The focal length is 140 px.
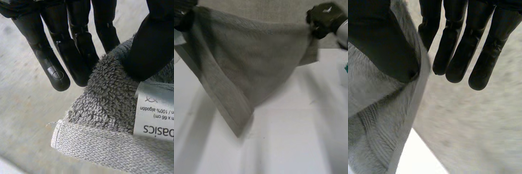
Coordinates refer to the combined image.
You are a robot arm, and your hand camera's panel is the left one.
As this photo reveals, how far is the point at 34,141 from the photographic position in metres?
0.68

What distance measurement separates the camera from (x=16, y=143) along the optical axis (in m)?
0.69

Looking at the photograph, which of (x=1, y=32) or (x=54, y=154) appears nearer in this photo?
(x=54, y=154)

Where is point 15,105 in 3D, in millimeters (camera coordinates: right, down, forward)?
(-348, 91, 717)

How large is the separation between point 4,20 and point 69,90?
0.52 metres

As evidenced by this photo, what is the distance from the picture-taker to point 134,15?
2.578 ft

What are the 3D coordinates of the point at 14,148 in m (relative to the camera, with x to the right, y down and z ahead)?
(-0.336, 0.287, 0.681)

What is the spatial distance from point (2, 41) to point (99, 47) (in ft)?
1.68

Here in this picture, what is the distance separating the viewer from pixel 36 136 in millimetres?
687

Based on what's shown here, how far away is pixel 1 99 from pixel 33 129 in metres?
0.22

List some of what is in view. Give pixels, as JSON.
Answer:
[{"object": "towel", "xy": [105, 105]}]

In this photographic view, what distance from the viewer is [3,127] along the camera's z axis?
0.70m

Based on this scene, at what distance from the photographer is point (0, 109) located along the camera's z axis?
2.347ft

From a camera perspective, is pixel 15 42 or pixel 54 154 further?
pixel 15 42

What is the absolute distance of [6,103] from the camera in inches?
28.36

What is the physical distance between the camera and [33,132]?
691mm

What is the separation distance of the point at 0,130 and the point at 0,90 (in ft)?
0.63
